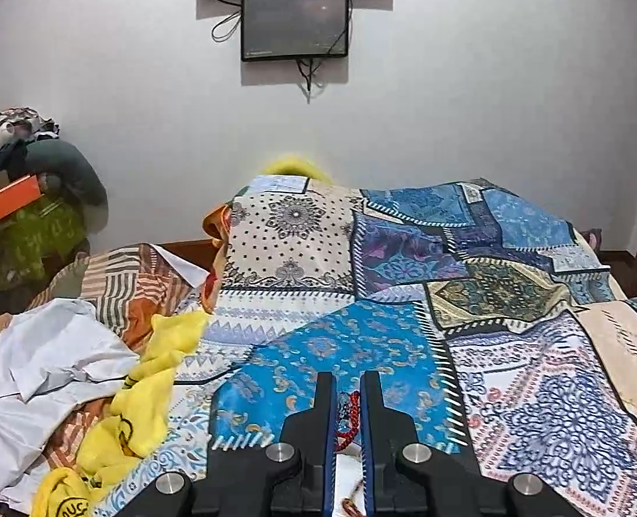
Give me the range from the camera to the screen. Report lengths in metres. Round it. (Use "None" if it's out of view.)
1.1 meters
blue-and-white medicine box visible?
No
